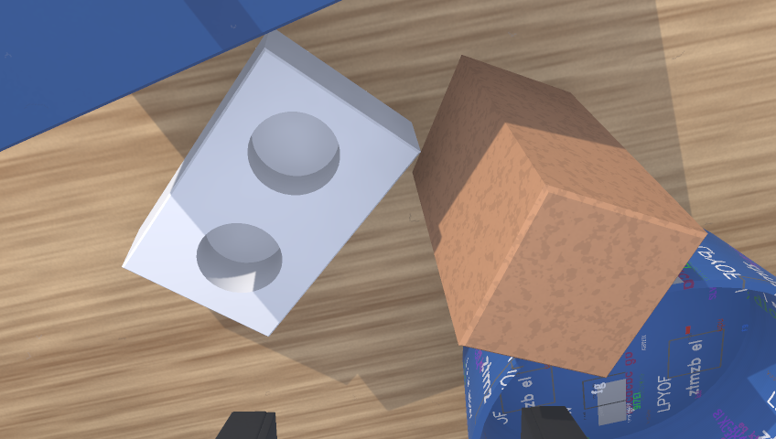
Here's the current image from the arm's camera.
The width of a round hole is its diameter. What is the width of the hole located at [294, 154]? 2 centimetres
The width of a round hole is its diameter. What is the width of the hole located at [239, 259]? 2 centimetres
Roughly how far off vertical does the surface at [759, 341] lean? 8°
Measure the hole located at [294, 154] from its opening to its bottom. 1 centimetre
